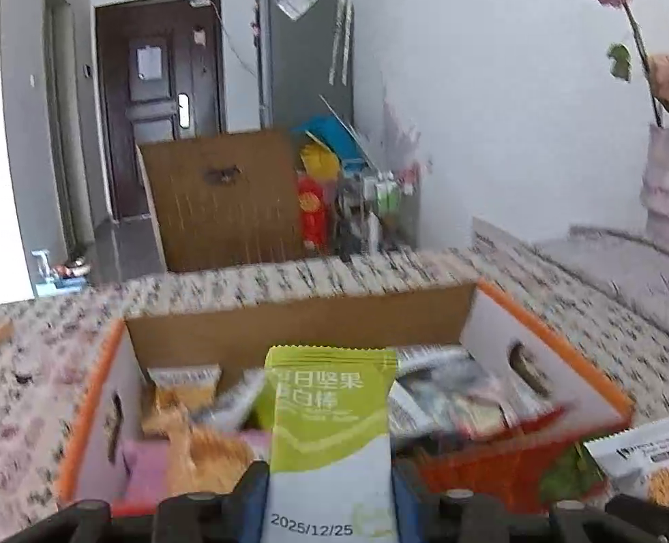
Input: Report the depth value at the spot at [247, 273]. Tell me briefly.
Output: About 0.711 m.
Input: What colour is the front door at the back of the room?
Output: The door is dark brown.
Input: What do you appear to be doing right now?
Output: I seem to be moving a packaged snack into or out of an open box of packets.
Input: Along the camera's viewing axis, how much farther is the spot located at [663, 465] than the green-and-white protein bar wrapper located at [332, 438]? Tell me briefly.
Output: 0.030 m behind.
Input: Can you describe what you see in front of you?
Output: I see a green-and-white packet held up in front of an open box of assorted packets on a patterned surface, with a room, a dark door and a white wall behind.
